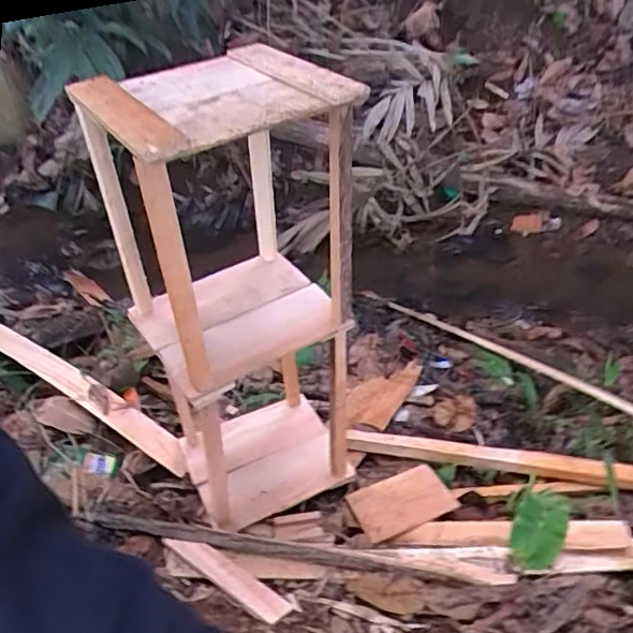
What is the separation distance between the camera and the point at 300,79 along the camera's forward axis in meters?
0.648

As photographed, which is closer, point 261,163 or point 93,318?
point 261,163

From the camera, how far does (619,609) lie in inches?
30.31

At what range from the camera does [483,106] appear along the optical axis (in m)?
2.054

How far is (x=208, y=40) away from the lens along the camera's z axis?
6.421ft

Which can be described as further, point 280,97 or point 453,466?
point 453,466

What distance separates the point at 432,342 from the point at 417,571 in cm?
65.1

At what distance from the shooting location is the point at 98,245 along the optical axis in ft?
7.113

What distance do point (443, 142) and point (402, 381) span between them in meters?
1.256

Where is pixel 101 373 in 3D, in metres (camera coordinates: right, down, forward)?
(-0.429, 0.114, 1.202)

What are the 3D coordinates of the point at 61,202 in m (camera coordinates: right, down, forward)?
(-1.043, -0.468, 2.471)

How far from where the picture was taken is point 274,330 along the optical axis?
810mm

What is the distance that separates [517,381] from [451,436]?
192 millimetres

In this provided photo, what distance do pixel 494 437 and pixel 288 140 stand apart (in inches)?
54.63

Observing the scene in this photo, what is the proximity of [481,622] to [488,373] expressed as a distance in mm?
618

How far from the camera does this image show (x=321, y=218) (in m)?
2.032

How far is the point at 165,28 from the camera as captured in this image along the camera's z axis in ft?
6.182

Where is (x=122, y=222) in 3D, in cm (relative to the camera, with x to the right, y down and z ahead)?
(-24.5, -11.9, 76.4)

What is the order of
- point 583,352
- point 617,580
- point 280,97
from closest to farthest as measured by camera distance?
point 280,97, point 617,580, point 583,352

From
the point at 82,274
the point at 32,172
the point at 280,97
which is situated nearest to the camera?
the point at 280,97

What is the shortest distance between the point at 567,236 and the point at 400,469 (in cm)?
131.4

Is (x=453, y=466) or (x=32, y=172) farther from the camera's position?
(x=32, y=172)

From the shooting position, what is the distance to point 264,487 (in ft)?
3.274
